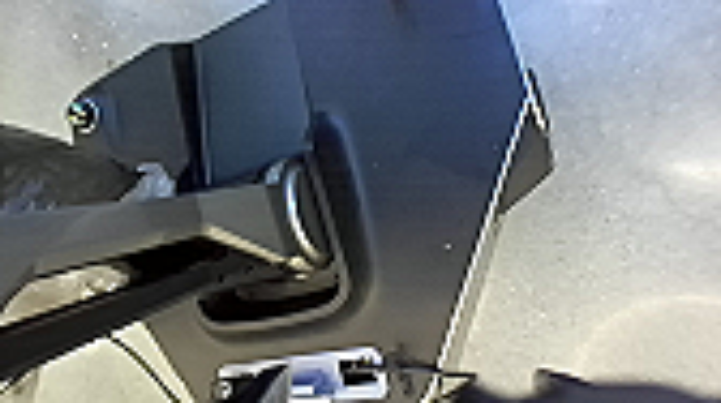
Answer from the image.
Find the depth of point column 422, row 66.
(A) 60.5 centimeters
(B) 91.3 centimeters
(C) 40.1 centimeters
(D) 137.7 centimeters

C

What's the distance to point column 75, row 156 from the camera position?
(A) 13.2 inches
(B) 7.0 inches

A

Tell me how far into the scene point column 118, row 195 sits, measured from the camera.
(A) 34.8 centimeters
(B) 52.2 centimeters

A

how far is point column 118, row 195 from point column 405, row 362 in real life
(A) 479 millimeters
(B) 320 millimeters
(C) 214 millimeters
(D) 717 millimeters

B

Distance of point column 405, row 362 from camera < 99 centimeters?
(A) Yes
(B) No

A

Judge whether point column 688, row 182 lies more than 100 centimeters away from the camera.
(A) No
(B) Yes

A

